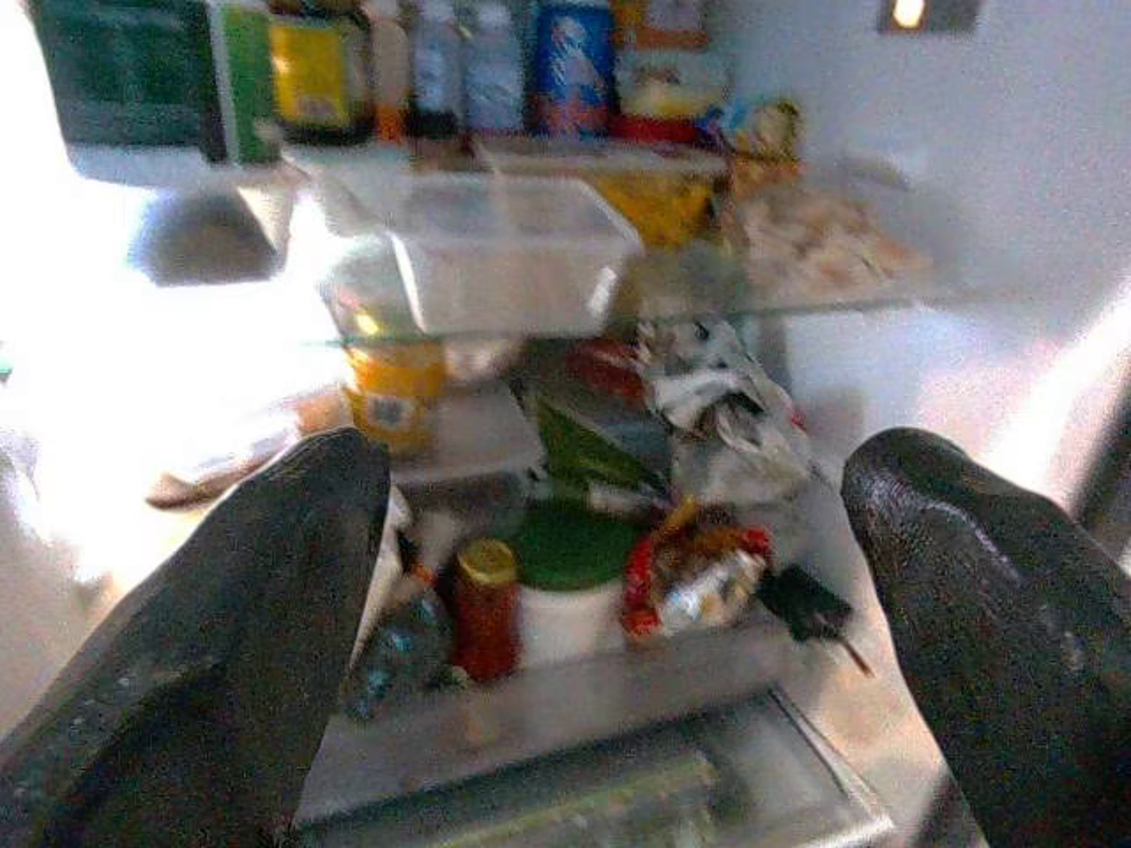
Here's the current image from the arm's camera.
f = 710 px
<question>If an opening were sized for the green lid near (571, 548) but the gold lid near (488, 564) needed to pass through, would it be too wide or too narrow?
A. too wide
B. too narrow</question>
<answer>A. too wide</answer>
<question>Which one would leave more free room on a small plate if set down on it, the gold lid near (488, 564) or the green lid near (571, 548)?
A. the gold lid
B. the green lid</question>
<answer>A. the gold lid</answer>
